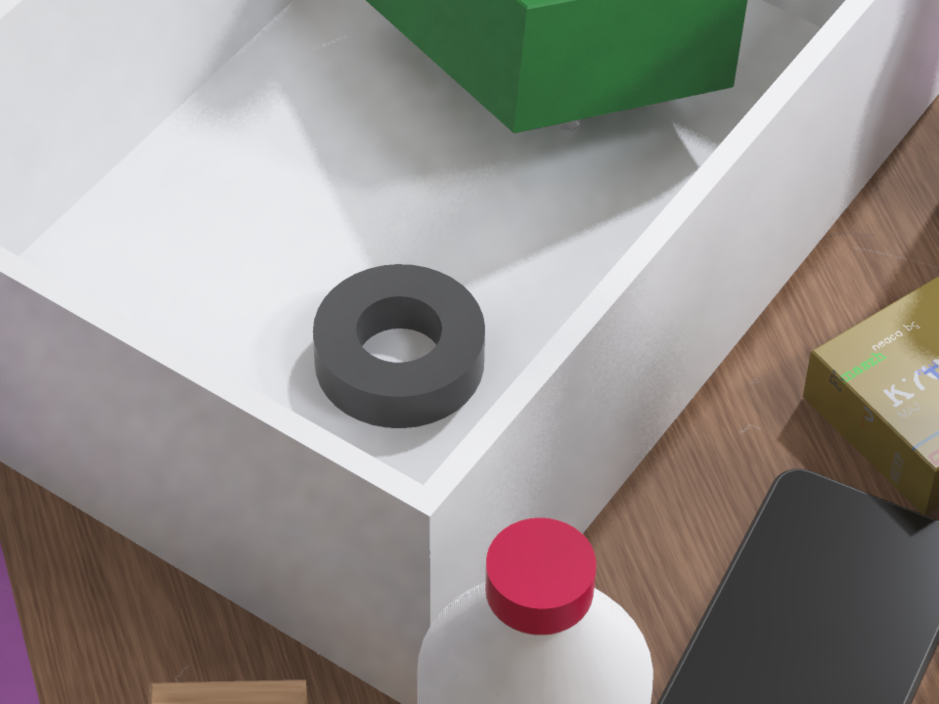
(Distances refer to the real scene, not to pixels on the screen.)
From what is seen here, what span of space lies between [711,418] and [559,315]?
0.073m

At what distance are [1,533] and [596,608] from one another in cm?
28.9

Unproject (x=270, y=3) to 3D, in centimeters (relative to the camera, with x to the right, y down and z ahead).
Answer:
(-8.4, -14.7, 108.1)

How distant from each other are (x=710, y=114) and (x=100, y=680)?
0.353 m

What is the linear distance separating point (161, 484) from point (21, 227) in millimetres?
165

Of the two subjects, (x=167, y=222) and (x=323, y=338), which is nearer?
(x=323, y=338)

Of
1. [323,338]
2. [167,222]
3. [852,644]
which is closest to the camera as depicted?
[852,644]

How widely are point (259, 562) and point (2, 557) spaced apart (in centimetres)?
10.5

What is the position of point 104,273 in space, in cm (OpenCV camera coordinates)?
(-14.2, -3.1, 99.8)

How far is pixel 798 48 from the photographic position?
1081 mm

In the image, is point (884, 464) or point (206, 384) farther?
point (884, 464)

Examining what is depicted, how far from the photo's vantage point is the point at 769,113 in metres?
0.893

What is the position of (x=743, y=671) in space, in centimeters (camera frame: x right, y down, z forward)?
(9.4, 10.9, 88.0)

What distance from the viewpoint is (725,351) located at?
97.5 cm

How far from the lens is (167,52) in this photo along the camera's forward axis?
1028mm

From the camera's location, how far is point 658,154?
41.01 inches

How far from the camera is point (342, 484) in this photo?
31.58 inches

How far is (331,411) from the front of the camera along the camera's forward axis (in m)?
0.956

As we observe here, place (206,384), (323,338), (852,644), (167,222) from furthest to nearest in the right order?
1. (167,222)
2. (323,338)
3. (852,644)
4. (206,384)

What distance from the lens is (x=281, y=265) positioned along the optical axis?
100.2 cm

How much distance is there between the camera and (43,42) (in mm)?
950

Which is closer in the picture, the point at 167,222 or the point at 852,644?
the point at 852,644

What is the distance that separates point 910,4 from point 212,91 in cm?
28.8
